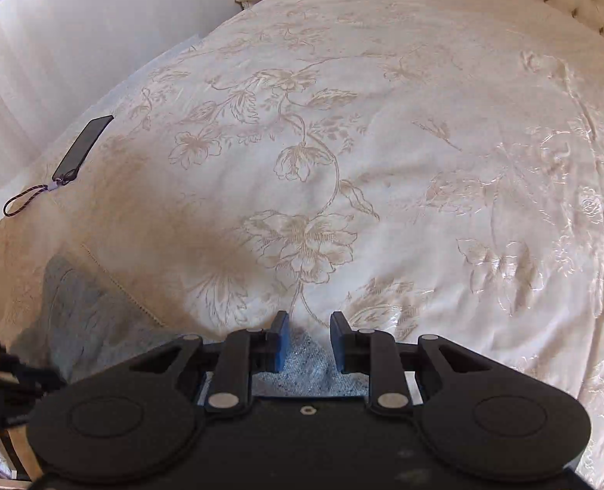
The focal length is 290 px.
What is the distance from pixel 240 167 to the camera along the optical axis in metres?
0.285

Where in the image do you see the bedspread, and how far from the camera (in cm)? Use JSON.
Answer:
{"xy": [379, 187], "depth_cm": 24.7}

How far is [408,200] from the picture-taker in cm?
23.6

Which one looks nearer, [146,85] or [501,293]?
[501,293]

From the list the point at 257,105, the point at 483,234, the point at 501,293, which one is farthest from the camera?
the point at 257,105

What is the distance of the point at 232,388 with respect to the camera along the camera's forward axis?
0.061 meters

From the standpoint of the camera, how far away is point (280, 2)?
643 millimetres

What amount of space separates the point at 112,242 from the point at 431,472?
12.89 inches

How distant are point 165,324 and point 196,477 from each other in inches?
8.10

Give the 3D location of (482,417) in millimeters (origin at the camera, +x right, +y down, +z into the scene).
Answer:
(37, 36, 43)

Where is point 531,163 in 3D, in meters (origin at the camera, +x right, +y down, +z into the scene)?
(0.256, -0.094, 0.238)

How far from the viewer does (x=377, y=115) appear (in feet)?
0.977

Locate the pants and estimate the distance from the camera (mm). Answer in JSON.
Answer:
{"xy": [81, 315], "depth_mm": 202}

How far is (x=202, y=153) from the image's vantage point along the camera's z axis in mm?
307

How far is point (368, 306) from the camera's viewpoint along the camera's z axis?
20.0cm

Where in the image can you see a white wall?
[50, 52]

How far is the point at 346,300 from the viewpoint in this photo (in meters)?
0.204

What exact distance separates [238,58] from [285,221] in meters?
0.394

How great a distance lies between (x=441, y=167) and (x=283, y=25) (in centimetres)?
53.8

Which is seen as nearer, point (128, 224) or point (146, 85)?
point (128, 224)
